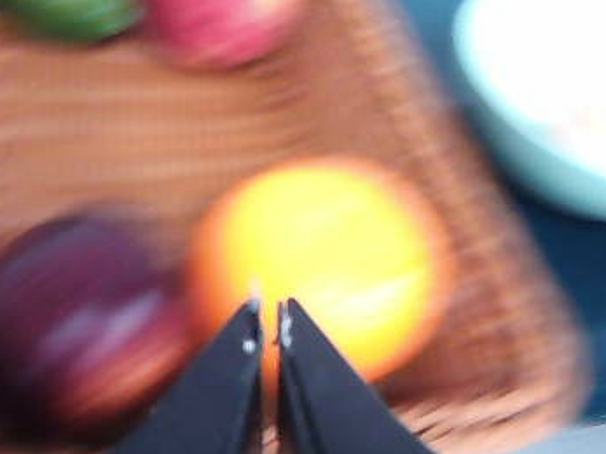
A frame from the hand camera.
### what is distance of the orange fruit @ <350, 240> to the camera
242 mm

